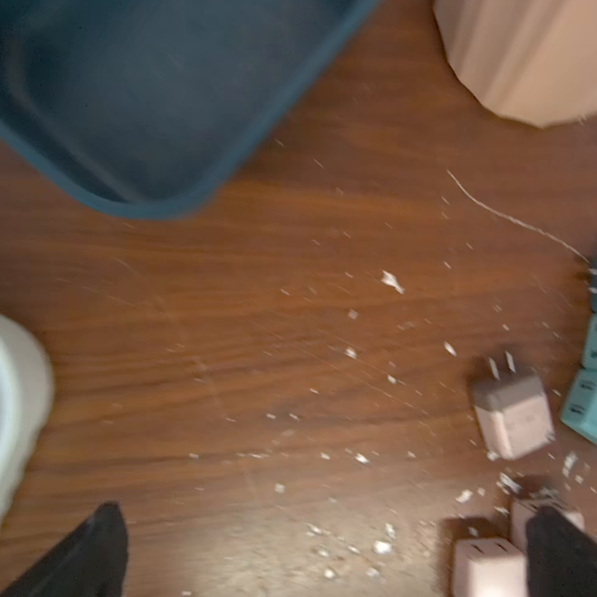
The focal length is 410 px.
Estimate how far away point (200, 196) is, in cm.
19.2
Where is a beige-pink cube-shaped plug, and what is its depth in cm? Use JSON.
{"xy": [511, 406], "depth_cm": 26.6}
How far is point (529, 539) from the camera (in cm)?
9.0
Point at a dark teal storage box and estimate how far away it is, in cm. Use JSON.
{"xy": [129, 23], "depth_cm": 25.3}
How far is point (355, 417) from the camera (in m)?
0.27
